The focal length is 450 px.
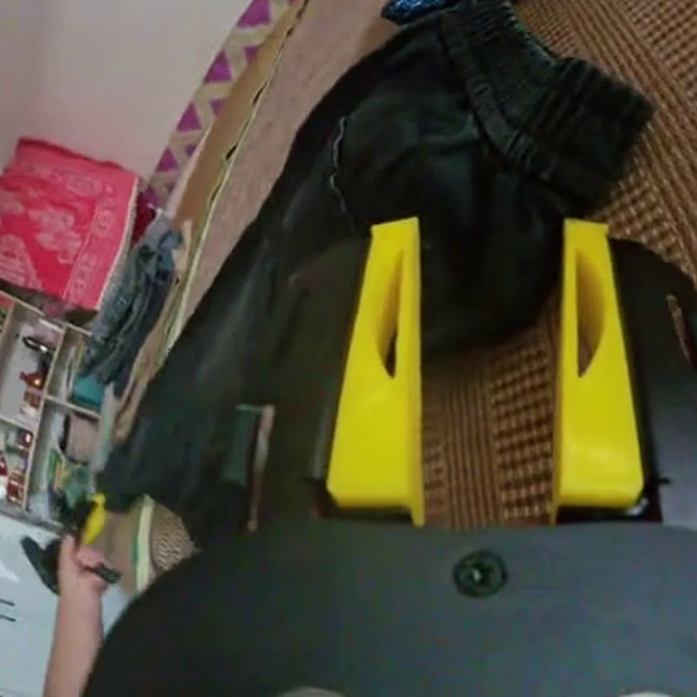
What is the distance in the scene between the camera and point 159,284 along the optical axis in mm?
955

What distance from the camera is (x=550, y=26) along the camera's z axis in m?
0.214

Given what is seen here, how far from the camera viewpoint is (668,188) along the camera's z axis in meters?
0.136

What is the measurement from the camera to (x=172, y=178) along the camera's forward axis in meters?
2.641

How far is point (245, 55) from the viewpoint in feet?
6.072

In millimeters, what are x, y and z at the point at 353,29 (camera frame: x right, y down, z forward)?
(-22, -510, 628)

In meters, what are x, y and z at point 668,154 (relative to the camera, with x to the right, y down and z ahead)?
(0.127, -0.074, 0.138)

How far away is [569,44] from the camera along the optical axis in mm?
198

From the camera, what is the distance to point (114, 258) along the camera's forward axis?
251.8cm

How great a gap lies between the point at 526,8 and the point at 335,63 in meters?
0.464

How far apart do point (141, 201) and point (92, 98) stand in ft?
2.329

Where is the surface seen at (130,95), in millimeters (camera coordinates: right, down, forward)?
(-1260, -1220, 2113)

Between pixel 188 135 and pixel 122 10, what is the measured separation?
2.575 feet

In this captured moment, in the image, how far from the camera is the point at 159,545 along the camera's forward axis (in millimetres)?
666

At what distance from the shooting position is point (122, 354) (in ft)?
3.328

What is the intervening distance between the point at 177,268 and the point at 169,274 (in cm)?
3.3
